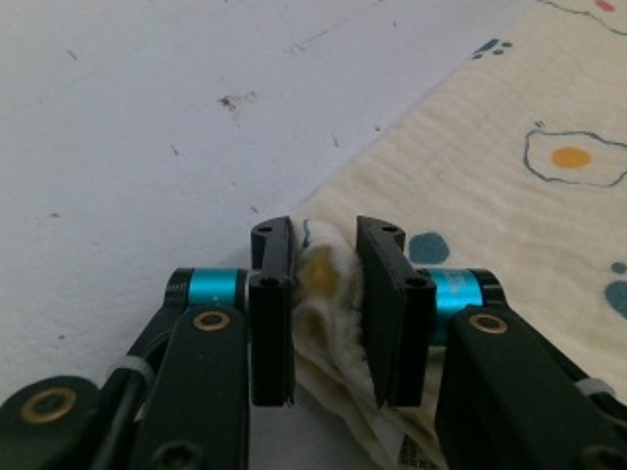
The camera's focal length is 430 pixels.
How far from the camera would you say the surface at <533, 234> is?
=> It's roughly 0.125 m from the lens.
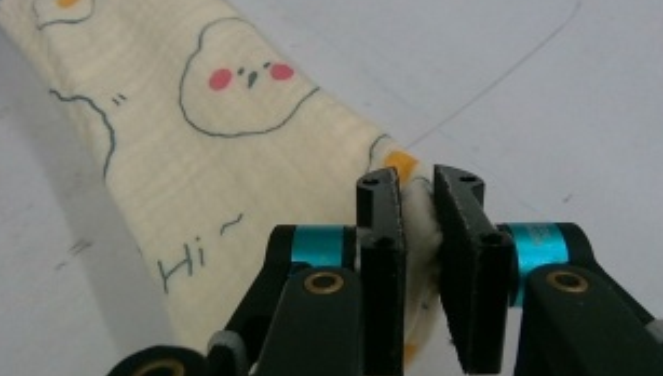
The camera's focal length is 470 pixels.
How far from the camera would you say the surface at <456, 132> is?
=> It's roughly 0.183 m from the lens.
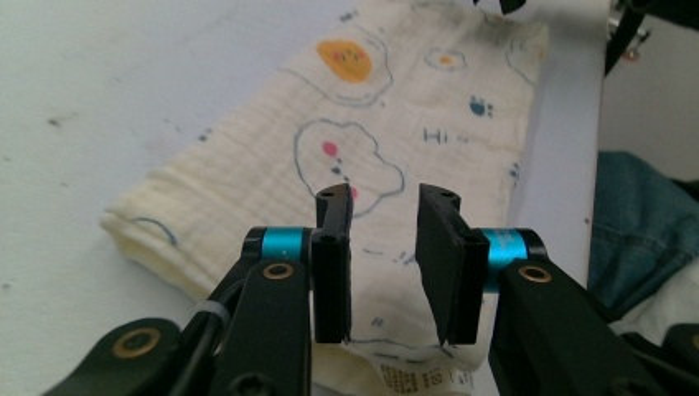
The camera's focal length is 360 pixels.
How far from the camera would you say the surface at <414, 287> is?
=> It's roughly 0.147 m from the lens.
